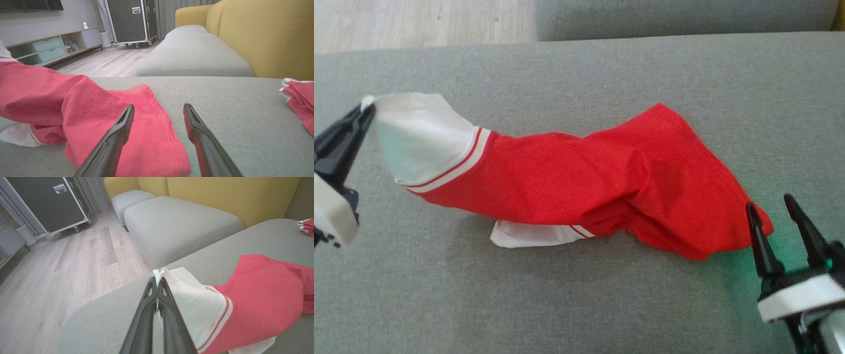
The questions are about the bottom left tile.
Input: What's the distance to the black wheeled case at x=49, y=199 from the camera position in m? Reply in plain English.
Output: I'd estimate 1.7 metres.
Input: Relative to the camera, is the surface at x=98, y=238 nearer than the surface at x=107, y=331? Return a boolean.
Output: False
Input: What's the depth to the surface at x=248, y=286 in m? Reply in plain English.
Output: Roughly 0.3 metres.
